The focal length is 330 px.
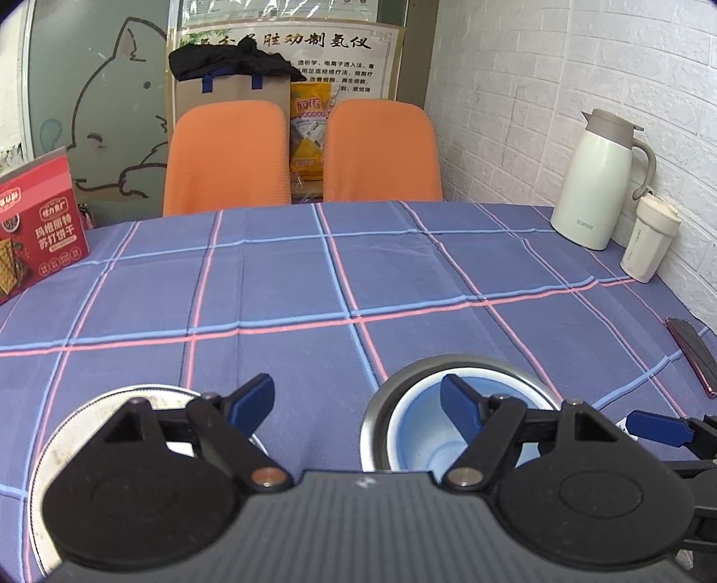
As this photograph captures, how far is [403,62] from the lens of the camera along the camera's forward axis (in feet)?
3.81

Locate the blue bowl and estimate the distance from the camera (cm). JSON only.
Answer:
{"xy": [417, 444], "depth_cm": 20.6}

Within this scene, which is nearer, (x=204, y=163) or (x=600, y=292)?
(x=600, y=292)

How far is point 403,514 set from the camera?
0.05m

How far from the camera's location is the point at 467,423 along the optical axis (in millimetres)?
112

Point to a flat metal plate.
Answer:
[63,431]

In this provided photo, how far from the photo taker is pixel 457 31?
936 mm

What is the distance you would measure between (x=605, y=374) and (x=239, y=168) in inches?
36.08

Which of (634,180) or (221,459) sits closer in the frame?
(221,459)

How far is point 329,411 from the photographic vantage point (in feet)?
0.77

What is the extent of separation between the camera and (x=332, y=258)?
0.41 metres

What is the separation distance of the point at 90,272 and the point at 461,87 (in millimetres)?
1225

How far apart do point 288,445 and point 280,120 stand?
84.7 centimetres

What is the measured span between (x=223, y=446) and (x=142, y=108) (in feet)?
5.13

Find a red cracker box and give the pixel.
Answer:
(36, 224)

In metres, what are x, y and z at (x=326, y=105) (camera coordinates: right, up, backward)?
(-0.174, 0.769, -1.167)

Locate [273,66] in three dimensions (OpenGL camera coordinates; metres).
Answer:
(-0.333, 0.794, -0.908)

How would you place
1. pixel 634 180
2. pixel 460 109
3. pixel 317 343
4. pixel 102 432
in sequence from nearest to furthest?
1. pixel 102 432
2. pixel 317 343
3. pixel 634 180
4. pixel 460 109

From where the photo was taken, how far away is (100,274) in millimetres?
331

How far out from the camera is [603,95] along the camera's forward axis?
0.50m
